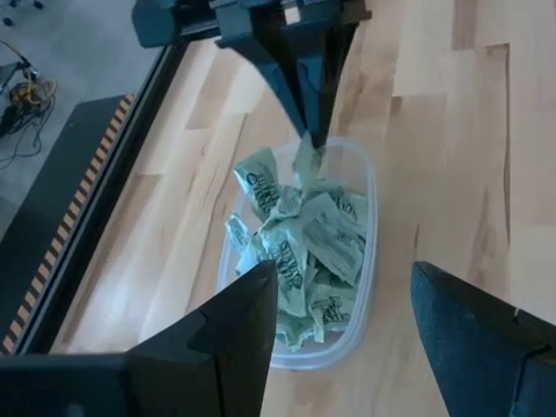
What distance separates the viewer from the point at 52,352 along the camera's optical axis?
0.347 m

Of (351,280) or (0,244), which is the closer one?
(351,280)

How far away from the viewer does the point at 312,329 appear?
217mm

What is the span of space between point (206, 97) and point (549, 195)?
0.336 meters

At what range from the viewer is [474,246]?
0.736 feet

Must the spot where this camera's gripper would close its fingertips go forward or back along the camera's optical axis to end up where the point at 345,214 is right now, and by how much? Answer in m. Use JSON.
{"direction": "forward", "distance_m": 0.129}

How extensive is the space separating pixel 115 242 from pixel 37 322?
92 millimetres

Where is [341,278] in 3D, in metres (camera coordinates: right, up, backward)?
(0.040, -0.045, -0.235)

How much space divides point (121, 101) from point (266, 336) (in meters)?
2.393

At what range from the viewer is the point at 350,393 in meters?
0.220

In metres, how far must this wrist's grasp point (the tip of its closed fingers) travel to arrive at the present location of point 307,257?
0.119

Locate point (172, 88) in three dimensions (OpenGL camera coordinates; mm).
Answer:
(-124, 142, -458)

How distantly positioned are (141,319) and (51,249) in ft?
6.044

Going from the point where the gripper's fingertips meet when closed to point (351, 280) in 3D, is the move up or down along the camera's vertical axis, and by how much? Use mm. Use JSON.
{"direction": "down", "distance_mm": 26}

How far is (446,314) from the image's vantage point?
80 millimetres

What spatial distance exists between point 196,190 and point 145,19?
0.161 m

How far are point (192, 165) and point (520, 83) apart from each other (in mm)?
290

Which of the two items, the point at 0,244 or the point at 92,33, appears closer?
the point at 0,244

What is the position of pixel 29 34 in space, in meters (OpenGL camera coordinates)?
(-2.080, 1.467, -3.342)

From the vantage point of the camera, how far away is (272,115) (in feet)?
1.179

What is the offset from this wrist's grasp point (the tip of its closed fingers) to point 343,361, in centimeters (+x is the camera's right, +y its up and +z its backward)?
(2.1, -7.6, -12.2)

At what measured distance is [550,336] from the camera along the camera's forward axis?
59 millimetres

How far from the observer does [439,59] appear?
0.988 feet

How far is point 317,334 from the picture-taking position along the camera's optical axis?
202 mm

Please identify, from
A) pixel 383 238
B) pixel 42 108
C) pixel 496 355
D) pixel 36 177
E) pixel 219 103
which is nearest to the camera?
pixel 496 355

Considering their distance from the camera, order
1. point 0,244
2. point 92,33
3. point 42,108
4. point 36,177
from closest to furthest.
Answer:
point 0,244 → point 36,177 → point 42,108 → point 92,33

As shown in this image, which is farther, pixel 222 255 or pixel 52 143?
pixel 52 143
